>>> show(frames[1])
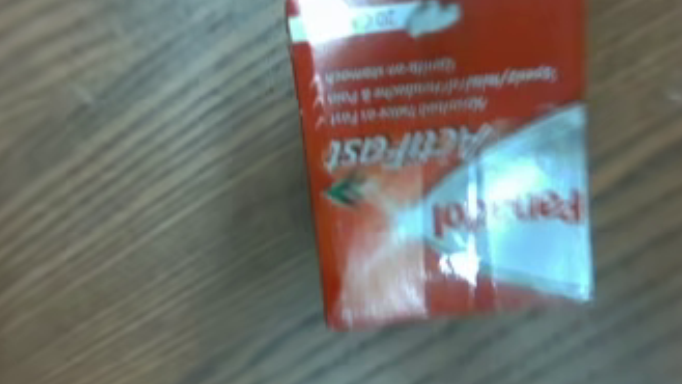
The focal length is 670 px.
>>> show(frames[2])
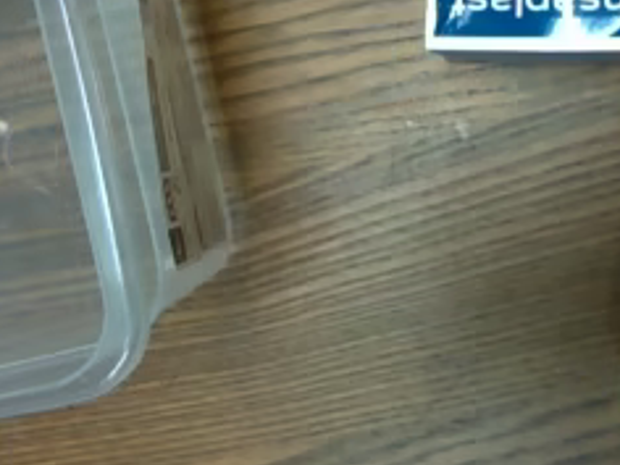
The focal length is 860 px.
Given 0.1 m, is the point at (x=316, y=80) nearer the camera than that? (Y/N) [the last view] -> N
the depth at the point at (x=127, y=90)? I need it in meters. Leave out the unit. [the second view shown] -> 0.209
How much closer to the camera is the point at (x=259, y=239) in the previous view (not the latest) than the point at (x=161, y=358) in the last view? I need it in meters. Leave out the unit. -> 0.102
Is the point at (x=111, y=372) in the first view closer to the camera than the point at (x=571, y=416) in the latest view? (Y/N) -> Y
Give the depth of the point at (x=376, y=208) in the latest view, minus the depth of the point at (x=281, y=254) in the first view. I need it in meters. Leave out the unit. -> 0.074
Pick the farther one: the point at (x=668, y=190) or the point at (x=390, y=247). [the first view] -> point at (x=668, y=190)
